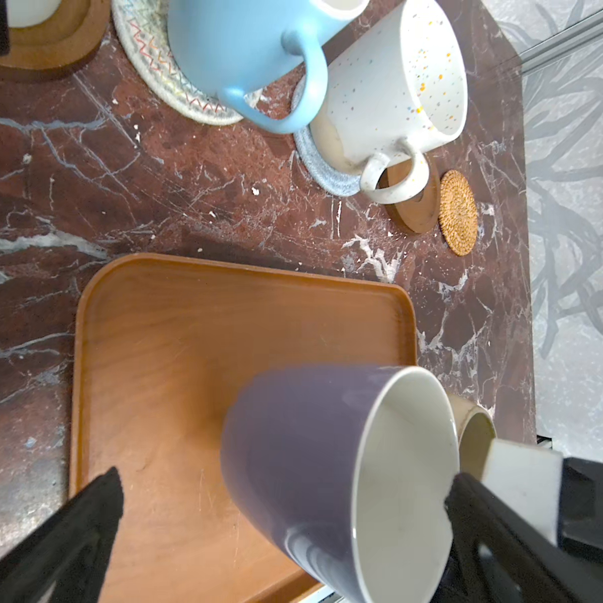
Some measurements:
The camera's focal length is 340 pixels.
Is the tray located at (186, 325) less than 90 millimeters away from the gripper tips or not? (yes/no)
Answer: no
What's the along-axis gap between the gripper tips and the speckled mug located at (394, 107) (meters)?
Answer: 0.190 meters.
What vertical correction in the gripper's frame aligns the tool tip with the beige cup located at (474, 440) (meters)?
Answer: Move 0.143 meters down.
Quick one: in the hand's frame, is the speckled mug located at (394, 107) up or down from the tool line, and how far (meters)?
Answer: It's 0.094 meters up.
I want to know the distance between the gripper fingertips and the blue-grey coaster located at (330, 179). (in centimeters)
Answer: Distance is 25.9 centimeters.
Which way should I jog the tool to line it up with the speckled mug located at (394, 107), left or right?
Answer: Right, I think.
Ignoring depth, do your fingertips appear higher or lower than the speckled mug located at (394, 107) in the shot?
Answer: In the shot, the fingertips appear lower than the speckled mug located at (394, 107).
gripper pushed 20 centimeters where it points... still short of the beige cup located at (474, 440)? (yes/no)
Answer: no
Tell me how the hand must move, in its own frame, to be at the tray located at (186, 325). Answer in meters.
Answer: Move the gripper 0.059 meters left, 0.021 meters down and 0.124 meters forward.
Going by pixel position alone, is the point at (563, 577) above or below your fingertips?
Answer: The point at (563, 577) appears below the fingertips in the image.
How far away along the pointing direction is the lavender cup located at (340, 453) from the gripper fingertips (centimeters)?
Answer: Still 2.1 centimeters.
